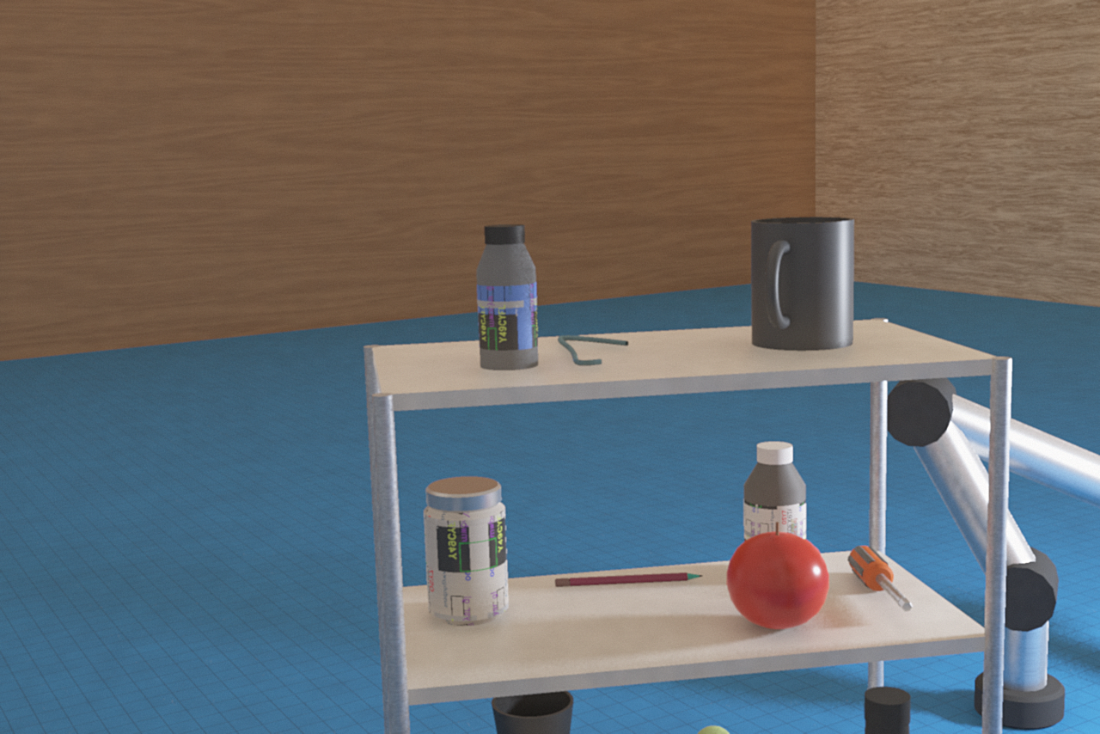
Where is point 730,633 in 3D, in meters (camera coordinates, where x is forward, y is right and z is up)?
(1.040, 0.139, -0.205)

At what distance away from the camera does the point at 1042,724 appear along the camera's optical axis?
1359mm

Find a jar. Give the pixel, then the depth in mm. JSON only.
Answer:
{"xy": [466, 551], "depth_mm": 1056}

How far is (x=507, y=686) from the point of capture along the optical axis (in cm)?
96.3

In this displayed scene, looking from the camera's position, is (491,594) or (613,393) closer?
(613,393)

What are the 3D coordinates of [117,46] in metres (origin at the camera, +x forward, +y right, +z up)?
(4.069, -1.304, 0.965)

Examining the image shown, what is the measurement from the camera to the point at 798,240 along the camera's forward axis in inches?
40.49

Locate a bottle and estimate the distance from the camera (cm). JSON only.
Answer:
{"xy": [507, 301], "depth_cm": 98.5}

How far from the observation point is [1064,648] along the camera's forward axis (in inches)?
61.89

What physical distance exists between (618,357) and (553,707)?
421 mm

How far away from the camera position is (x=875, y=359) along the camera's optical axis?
0.993 metres

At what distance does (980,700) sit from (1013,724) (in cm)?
4.1

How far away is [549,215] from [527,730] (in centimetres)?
380.0

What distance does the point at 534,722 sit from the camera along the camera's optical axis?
122.5cm

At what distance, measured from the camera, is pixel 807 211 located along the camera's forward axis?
5.557m

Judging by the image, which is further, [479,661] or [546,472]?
[546,472]

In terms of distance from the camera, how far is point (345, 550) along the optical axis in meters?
2.037

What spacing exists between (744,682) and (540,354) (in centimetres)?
61.2

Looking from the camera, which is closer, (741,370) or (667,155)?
(741,370)
